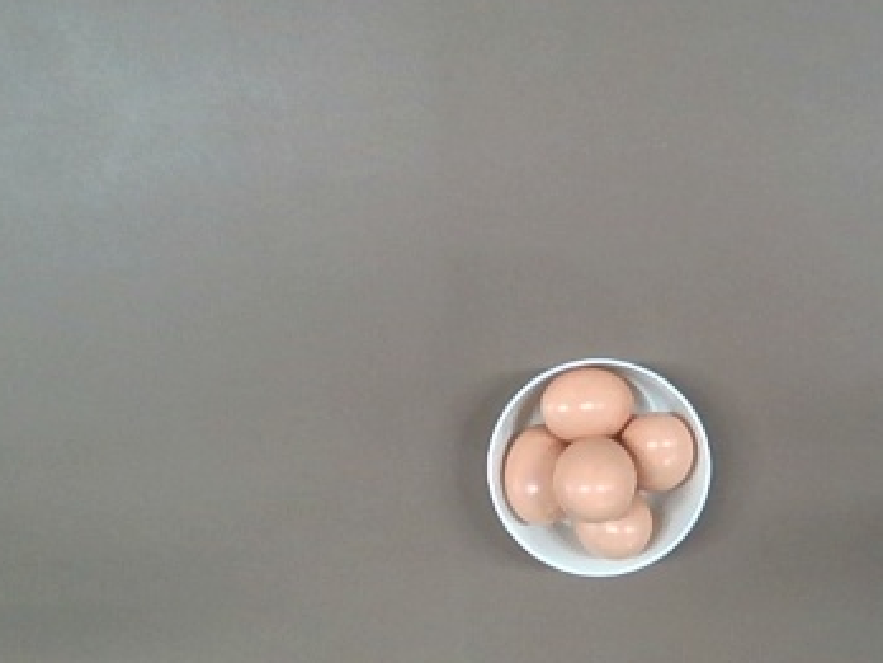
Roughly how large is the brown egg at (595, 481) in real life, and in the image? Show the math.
Physical size: about 4.3 cm
Edge pixels: (595, 438), (595, 522)
Apparent size = 522 - 438 = 84 px
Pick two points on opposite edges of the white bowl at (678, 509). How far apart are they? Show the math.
Physical size: about 12.0 cm
Edge pixels: (488, 467), (711, 467)
Apparent size = 711 - 488 = 223 px
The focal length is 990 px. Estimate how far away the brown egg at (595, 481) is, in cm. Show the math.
Distance from the camera = focal length * physical size / apparent size = 990 * 4.3 / 84 = 50.7 cm
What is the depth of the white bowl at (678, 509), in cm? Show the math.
Distance from the camera = focal length * physical size / apparent size = 990 * 12.0 / 223 = 53.3 cm
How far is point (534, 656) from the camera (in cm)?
58.9
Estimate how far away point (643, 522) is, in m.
0.521
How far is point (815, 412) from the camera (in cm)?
56.3
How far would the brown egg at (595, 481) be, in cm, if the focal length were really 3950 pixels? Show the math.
Distance from the camera = focal length * physical size / apparent size = 3950 * 4.3 / 84 = 202.2 cm
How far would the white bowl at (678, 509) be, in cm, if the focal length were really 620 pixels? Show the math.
Distance from the camera = focal length * physical size / apparent size = 620 * 12.0 / 223 = 33.4 cm
